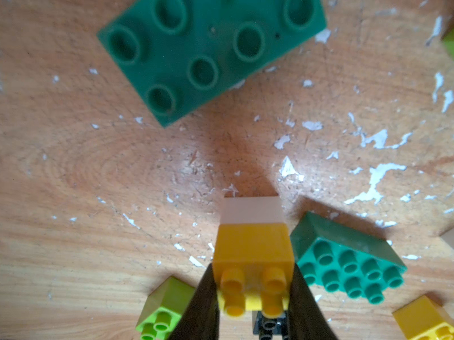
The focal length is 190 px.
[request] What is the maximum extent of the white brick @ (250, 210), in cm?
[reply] 3.1cm
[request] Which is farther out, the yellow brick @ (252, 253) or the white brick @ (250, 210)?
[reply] The white brick
